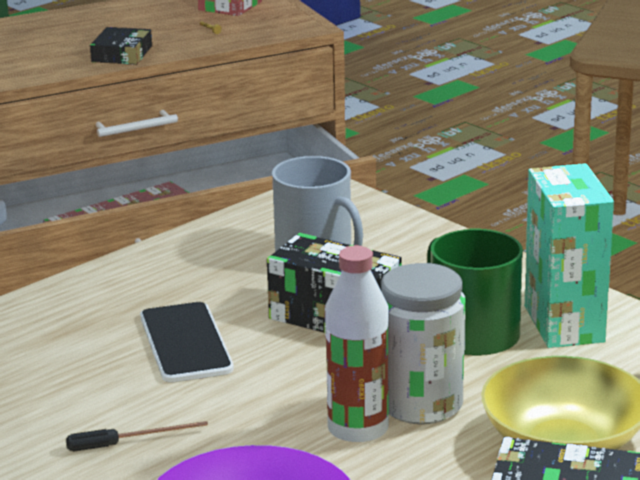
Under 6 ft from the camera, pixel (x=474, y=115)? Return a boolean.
false
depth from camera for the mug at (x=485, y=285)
Somewhere near 5.9 ft.
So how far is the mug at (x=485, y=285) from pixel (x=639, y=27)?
I get 4.9 ft.
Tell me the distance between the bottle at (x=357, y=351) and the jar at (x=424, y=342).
That's roughly 0.2 ft.
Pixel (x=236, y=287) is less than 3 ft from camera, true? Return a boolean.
false
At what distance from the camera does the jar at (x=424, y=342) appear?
The camera is 5.5 ft from the jar at (x=424, y=342).
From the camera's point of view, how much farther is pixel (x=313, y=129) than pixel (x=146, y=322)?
It's 3.0 ft farther away.
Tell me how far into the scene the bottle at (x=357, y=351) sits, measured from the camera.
Roughly 5.4 ft.
